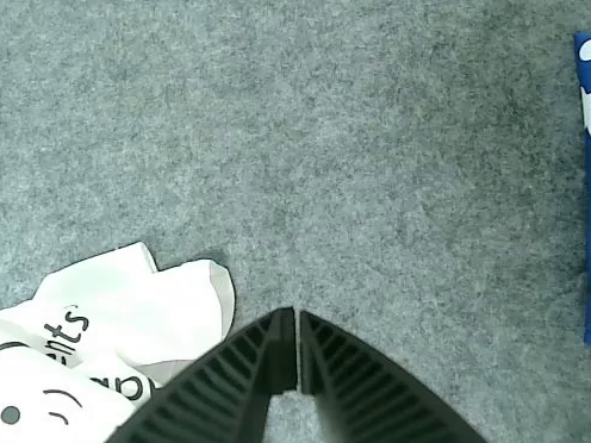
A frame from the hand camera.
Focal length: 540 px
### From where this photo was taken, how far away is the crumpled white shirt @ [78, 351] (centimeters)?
27.0 cm

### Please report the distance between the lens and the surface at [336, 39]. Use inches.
11.5 in

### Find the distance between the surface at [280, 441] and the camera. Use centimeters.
28.8 cm

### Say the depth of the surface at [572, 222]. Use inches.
10.3 in

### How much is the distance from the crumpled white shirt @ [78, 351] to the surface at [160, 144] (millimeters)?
119 mm

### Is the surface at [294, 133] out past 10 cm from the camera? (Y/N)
Y

